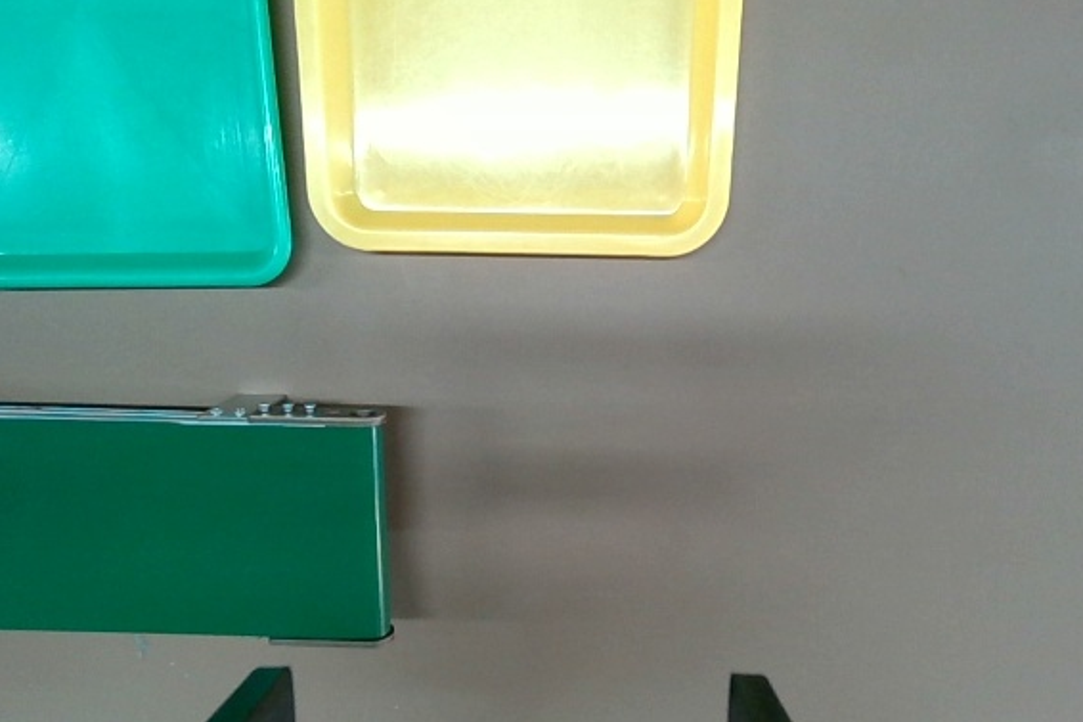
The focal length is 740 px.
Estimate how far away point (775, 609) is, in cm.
56.3
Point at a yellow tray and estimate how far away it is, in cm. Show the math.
Location: (515, 92)
Edge pixels: (305, 108), (735, 108)
Size in the image = 735 - 305 = 430 px
Physical size ~ 26.4 cm
Distance = focal length * physical size / size in the image = 740 * 26.4 / 430 = 45.4 cm
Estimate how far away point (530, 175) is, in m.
0.484
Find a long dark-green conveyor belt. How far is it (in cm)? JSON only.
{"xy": [163, 514], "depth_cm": 47.4}
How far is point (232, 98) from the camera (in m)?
0.471
